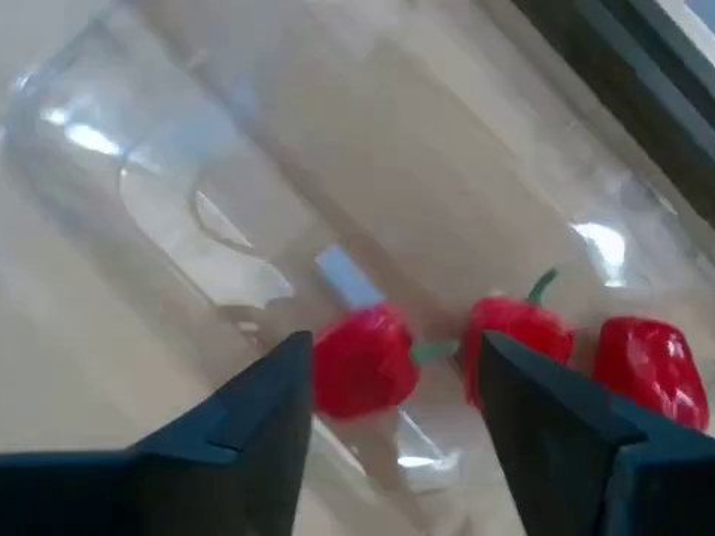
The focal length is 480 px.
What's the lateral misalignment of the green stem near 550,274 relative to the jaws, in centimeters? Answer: right: 5.2 cm
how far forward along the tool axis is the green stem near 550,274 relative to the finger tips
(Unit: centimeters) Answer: about 5.0 cm
